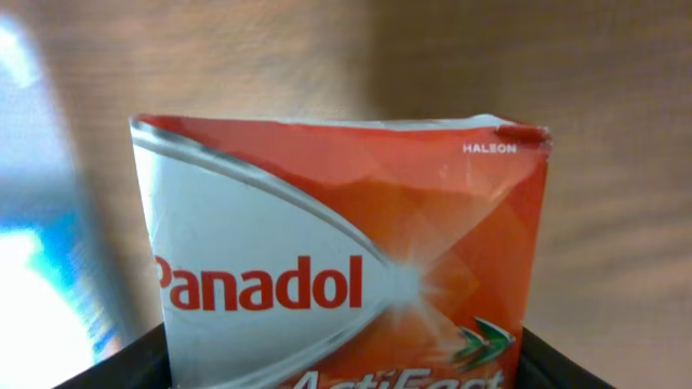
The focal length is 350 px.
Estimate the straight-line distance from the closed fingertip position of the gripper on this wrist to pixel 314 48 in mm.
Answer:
110

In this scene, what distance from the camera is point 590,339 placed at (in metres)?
0.185

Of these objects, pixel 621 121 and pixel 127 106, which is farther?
pixel 127 106

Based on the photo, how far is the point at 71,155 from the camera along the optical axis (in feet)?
0.605

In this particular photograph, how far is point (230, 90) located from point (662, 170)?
0.190 m

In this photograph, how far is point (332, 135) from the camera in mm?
56

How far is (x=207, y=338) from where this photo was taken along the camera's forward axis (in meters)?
0.059

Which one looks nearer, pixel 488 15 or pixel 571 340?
pixel 488 15

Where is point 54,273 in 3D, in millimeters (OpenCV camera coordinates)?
(-174, 49, 210)

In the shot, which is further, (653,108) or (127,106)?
(127,106)

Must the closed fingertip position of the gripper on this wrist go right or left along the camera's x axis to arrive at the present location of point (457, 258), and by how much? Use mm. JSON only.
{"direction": "right", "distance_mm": 19}

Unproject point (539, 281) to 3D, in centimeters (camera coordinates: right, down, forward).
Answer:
(9.9, 4.5, 17.5)

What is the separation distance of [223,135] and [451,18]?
11.7 cm

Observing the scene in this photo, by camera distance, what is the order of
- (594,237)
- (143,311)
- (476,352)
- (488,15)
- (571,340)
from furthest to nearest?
(143,311) → (571,340) → (594,237) → (488,15) → (476,352)

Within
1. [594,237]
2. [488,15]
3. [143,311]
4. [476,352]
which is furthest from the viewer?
[143,311]

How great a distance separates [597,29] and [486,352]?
0.435 feet

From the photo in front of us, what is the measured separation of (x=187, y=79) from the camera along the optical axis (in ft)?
0.524

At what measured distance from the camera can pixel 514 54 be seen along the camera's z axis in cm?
13.7

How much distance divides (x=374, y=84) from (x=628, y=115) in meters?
0.103

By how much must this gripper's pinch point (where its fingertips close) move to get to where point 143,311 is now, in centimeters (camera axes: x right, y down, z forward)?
(-12.8, 4.1, 12.8)

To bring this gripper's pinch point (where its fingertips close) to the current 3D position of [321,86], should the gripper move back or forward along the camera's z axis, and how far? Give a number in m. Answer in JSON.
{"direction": "forward", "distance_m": 0.058}

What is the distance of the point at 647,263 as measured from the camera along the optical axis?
16.3cm

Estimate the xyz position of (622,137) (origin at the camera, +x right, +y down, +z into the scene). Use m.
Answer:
(0.116, -0.023, 0.144)

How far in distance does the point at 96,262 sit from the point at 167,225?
196 mm

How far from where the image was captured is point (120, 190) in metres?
0.189

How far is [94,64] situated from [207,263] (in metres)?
0.160

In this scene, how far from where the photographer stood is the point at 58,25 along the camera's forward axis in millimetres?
158
